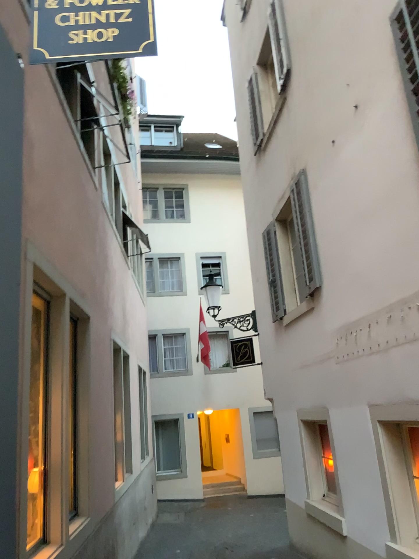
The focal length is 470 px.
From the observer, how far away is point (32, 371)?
3.95 meters

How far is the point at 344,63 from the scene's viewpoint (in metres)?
4.66

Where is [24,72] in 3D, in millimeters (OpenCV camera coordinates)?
(-1363, -1487, 3445)

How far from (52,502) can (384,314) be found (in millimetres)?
3127

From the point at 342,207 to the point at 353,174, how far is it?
15.7 inches

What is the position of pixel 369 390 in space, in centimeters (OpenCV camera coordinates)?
(149, 109, 433)

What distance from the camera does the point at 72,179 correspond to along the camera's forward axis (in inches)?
194

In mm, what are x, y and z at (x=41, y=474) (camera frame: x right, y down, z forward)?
(-1369, 1640, 3822)

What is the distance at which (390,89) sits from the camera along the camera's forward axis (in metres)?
3.72

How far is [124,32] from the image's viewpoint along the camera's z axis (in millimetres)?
2645

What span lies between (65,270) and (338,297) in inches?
110

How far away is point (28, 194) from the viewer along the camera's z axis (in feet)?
11.0

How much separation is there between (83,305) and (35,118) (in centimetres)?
200

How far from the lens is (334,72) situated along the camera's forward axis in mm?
4957

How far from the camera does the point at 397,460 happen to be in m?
4.16

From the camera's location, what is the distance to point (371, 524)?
14.3 feet
